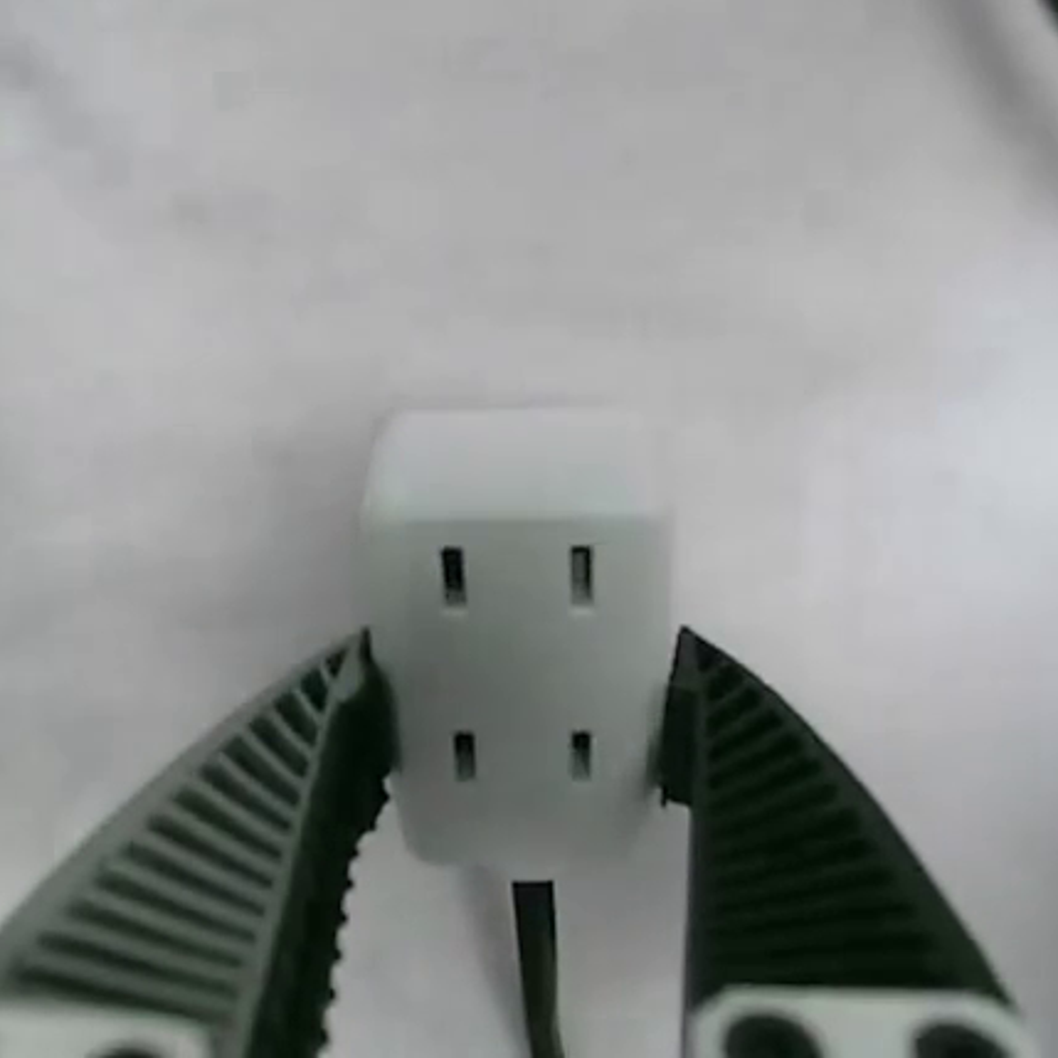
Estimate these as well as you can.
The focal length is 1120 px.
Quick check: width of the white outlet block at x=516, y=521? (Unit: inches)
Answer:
To fit around the white outlet block at x=516, y=521, the fingers should spread 1.1 inches.
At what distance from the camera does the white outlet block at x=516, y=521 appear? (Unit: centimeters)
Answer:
The white outlet block at x=516, y=521 is at a depth of 9.9 centimeters.
